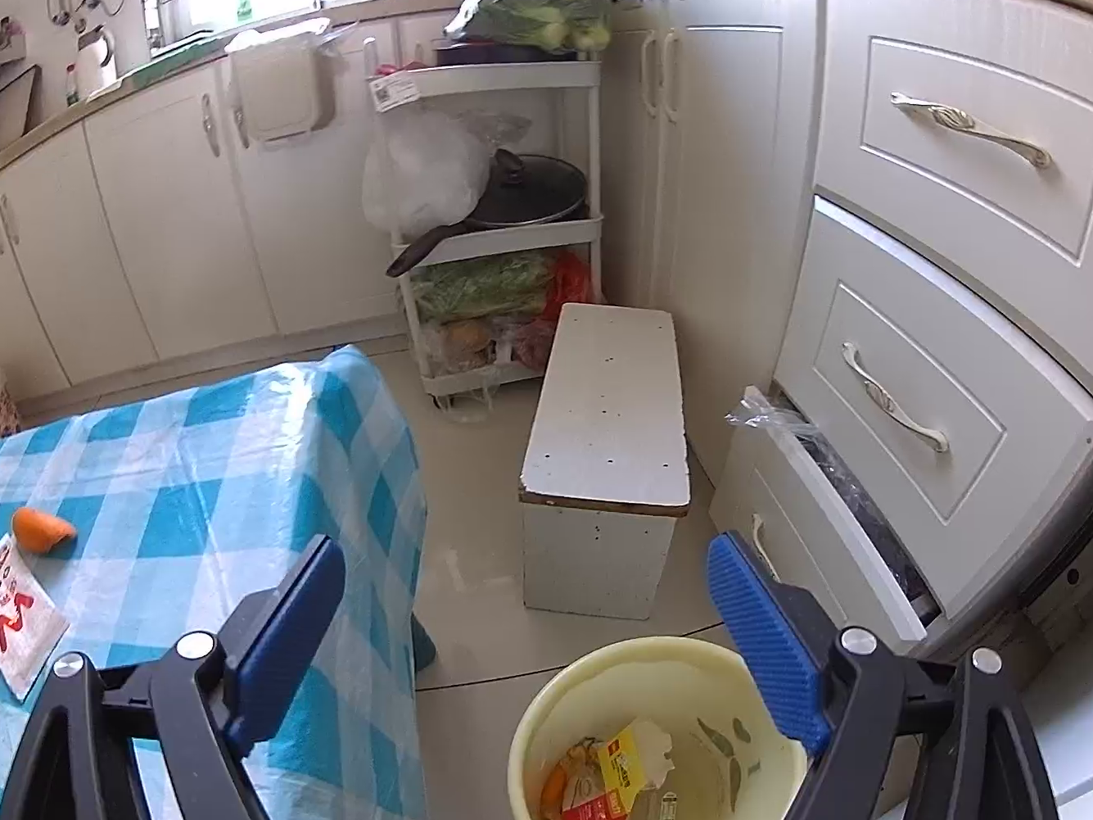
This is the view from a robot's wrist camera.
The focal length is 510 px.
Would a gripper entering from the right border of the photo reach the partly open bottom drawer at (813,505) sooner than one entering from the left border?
yes
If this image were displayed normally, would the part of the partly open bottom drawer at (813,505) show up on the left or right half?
right
